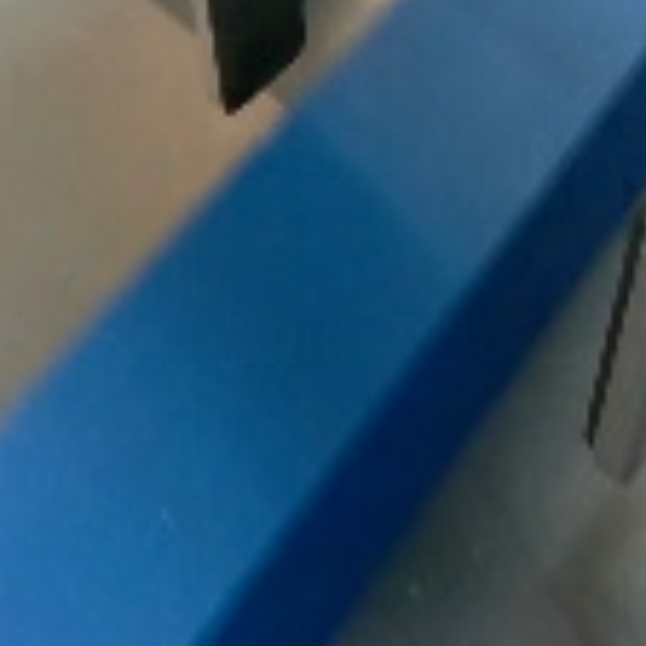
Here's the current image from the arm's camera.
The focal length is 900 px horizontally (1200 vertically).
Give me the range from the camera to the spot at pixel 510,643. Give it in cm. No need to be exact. 14cm
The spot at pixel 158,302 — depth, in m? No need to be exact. 0.13m
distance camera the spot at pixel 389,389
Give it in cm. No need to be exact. 12cm
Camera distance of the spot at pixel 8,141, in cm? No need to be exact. 19cm
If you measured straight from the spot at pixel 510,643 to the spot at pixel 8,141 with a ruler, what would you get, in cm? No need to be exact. 13cm
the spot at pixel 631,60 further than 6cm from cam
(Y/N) Y
